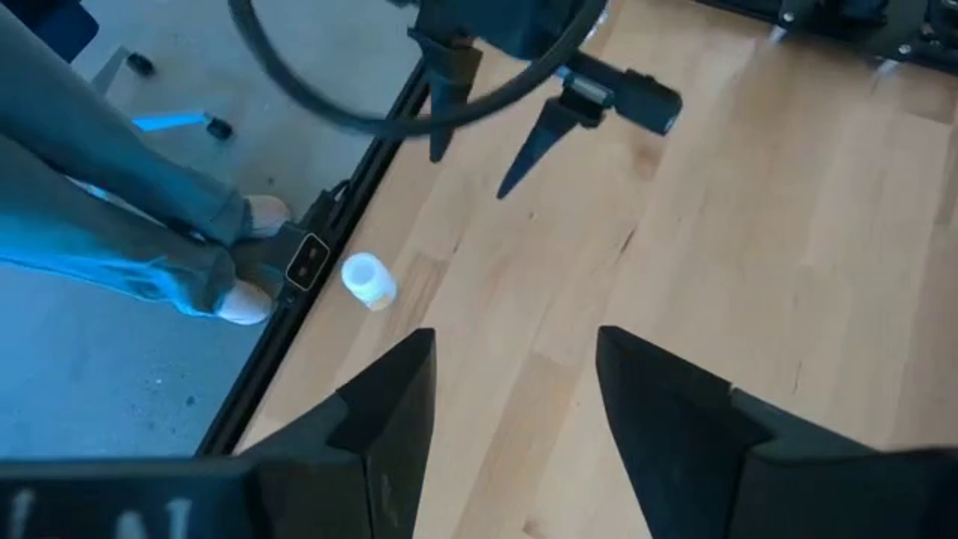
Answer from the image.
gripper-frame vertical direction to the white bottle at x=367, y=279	down
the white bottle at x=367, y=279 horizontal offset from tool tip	left 9.8 cm
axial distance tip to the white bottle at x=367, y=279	25.4 cm
